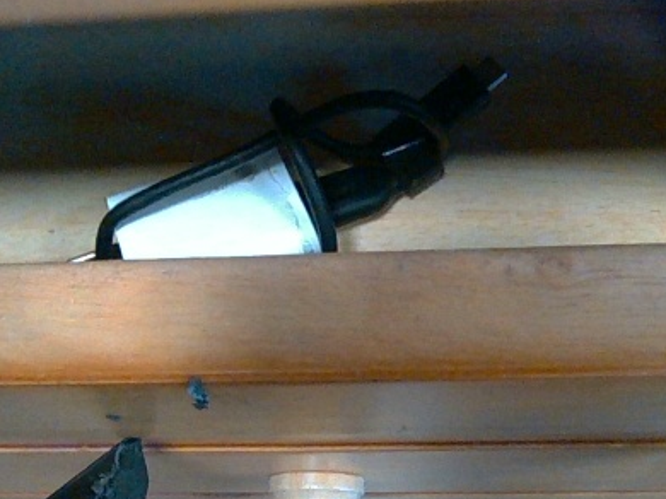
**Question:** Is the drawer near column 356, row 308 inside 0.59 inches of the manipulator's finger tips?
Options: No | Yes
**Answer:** No

